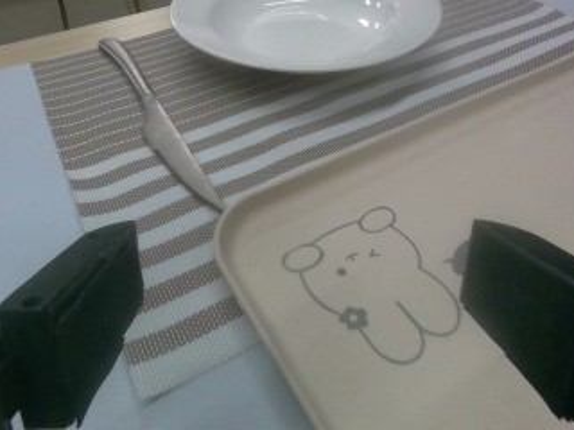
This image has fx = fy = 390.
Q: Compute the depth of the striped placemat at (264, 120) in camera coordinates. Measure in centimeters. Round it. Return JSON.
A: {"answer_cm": 26}
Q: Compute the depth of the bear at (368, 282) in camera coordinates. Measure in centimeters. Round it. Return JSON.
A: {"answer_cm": 18}
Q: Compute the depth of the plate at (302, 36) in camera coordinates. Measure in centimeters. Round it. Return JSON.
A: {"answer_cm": 33}
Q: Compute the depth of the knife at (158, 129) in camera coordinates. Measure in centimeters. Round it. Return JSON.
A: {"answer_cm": 25}
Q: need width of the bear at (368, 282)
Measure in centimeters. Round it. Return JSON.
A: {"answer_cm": 7}
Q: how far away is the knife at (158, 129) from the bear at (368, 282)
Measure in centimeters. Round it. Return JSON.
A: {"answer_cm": 16}
